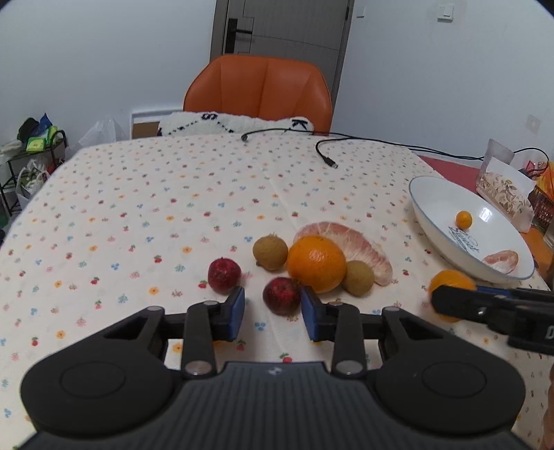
> how far away is the spot at (80, 264) from the camera in this shot
In m, please.
Around 0.171 m.
> How far does the spot at (361, 228) lie from the point of view of this shot in m?
Somewhere near 0.263 m.
> Which sits closer to the camera, the spot at (435, 284) or the spot at (405, 320), in this frame?
Looks like the spot at (405, 320).
> What's the depth to the spot at (158, 159) in m?
Around 0.336 m.
> For this image, determine the depth of the spot at (224, 331). In m, please.
Maybe 0.099 m.
> What depth does the camera see the spot at (158, 89) at in m?
Close to 1.292 m.
> What's the spatial distance between the spot at (224, 331) and the spot at (435, 284) in m?
0.147 m
